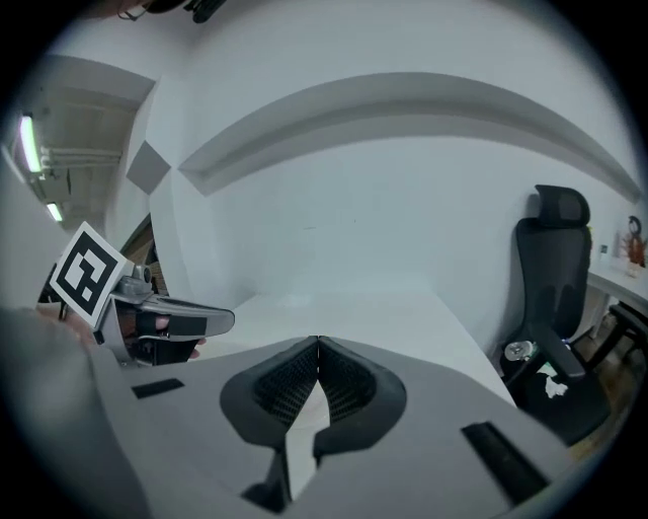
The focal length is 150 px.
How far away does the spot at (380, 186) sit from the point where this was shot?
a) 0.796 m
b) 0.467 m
b)
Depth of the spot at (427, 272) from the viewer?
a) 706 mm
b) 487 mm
b)
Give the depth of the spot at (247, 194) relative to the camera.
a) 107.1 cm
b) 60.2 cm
b)
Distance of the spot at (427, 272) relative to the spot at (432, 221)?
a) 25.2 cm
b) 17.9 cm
b)
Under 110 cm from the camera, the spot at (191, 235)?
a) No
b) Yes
b)
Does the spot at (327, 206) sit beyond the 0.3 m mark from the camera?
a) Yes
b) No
a)
